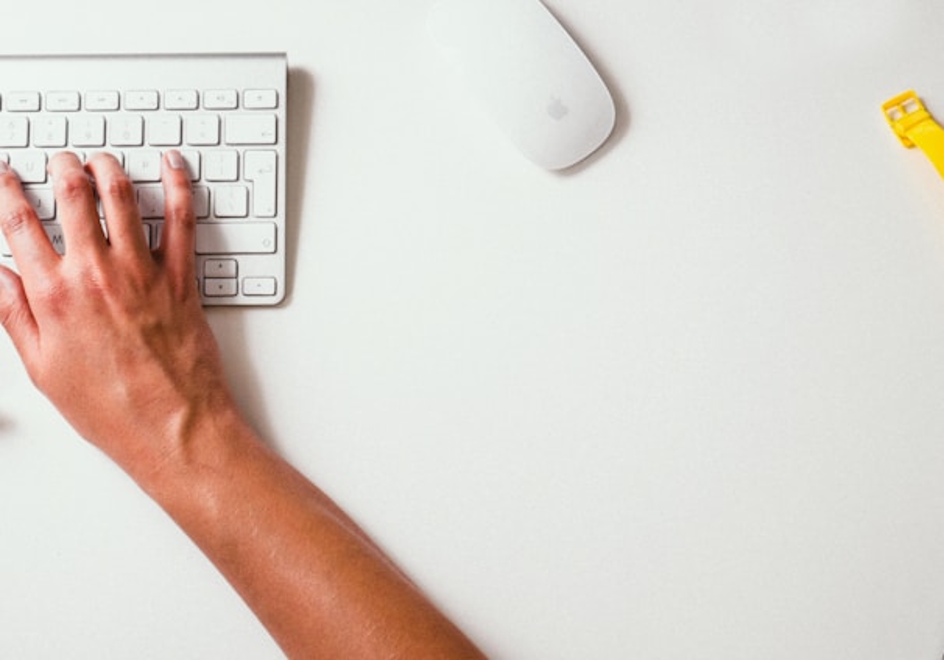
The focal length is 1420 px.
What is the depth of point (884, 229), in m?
0.731
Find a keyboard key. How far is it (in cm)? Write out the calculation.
Pixel: (236, 238)
Endpoints: (197, 238), (274, 237)
Size in the image = √((274 − 197)² + (238 − 237)²) = 77 px
Real size ≈ 3.9 cm
Distance from the camera = focal length × real size / size in the image = 1420 × 3.9 / 77 = 71.9 cm
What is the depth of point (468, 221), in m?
0.725
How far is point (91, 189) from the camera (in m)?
0.695
